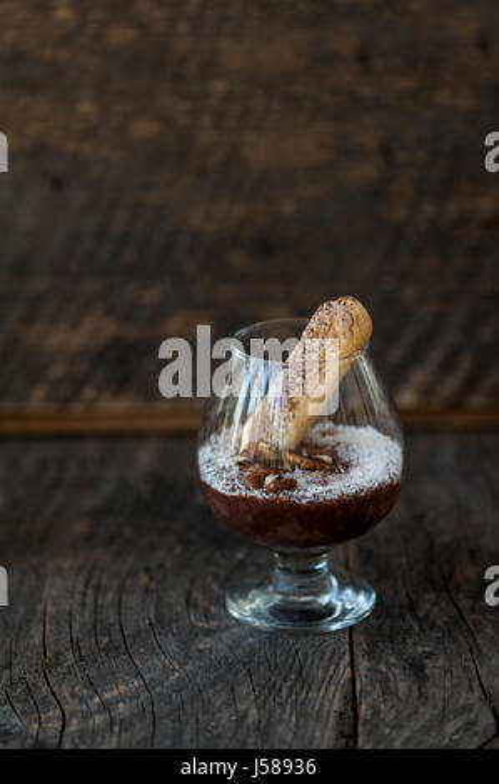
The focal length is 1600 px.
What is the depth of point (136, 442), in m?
0.939
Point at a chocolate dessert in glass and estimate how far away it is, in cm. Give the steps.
Pixel: (302, 464)
Opposite edges: (292, 628), (326, 304)
Span in the image = sqrt((326 - 292)**2 + (628 - 304)**2) = 326 px
Actual span ~ 14.0 cm
Depth = focal length * actual span / span in the image = 1600 * 14.0 / 326 = 68.7 cm
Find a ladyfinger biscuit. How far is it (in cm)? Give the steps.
Pixel: (309, 374)
Opposite edges: (242, 447), (359, 302)
Span in the image = sqrt((359 - 242)**2 + (447 - 302)**2) = 186 px
Actual span ~ 7.8 cm
Depth = focal length * actual span / span in the image = 1600 * 7.8 / 186 = 67.1 cm
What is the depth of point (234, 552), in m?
0.774
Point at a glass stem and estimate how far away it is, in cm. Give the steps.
Pixel: (302, 577)
Opposite edges: (294, 549), (309, 606)
Span in the image = sqrt((309 - 294)**2 + (606 - 549)**2) = 59 px
Actual span ~ 2.6 cm
Depth = focal length * actual span / span in the image = 1600 * 2.6 / 59 = 70.5 cm
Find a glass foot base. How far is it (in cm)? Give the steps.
Pixel: (302, 606)
Opposite edges: (227, 606), (374, 603)
Span in the image = sqrt((374 - 227)**2 + (606 - 603)**2) = 147 px
Actual span ~ 6.5 cm
Depth = focal length * actual span / span in the image = 1600 * 6.5 / 147 = 70.7 cm
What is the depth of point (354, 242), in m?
0.924
